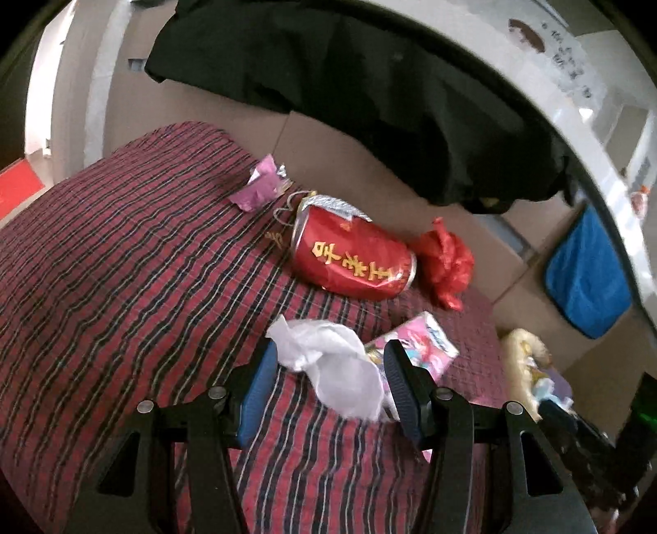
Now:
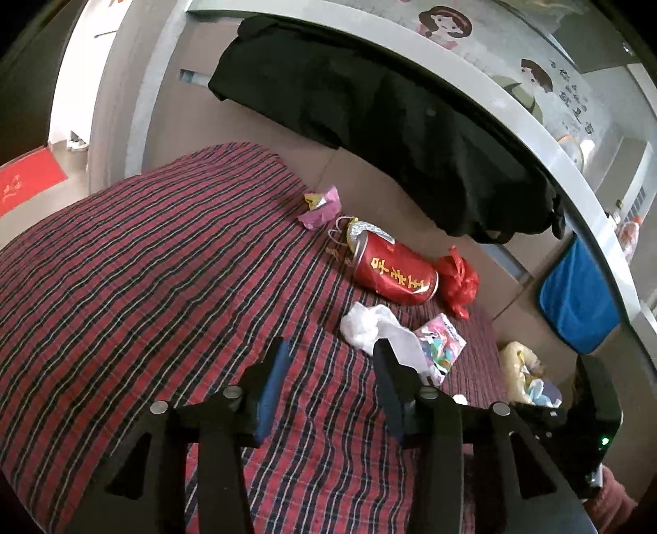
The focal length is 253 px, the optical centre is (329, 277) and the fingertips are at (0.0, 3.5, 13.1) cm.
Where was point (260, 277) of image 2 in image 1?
[166, 282]
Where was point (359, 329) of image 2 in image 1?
[287, 352]
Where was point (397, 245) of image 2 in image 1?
[355, 222]
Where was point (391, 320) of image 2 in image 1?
[341, 336]
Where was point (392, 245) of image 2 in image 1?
[348, 222]
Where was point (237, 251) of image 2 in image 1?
[146, 251]
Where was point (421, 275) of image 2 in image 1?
[390, 260]
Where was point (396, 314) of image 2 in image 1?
[355, 316]
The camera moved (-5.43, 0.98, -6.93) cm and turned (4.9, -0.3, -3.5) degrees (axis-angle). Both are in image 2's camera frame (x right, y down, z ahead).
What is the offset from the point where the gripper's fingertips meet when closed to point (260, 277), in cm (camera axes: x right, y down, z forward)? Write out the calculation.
Same point in image 1: (166, 282)
Lens distortion: too large to triangulate
Depth: about 22.3 cm
Right of the camera: about -6.2 cm
Down from the camera: about -0.1 cm
Offset = (right, down, depth) - fingertips = (-6.2, -0.1, 22.3) - (0.0, 3.5, 13.1) = (-6.2, -3.6, 9.2) cm
Between the fingers? no
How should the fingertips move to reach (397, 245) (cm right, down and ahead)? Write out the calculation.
Same point in image 1: (355, 222)
Lens distortion: small
With the camera's turn undone = (355, 222) rotated by (-4.9, 0.3, 3.5) degrees = (359, 246)
Shift in x = 359 - 397 = -38 px
Pixels from centre = 359 - 329 = 30 px
Depth = (focal length * move right - pixels from centre * move ahead) / shift = (253 * (-5.43) - 30 * (-6.93)) / (-38) = (-1373.79 - (-207.9)) / (-38) = -1165.89 / (-38) = 30.7 cm
Right of the camera: about 8.6 cm
Down from the camera: about -4.0 cm
Offset = (right, down, depth) - fingertips = (8.6, -4.0, 30.7) - (0.0, 3.5, 13.1) = (8.6, -7.5, 17.6) cm
Between the fingers? no
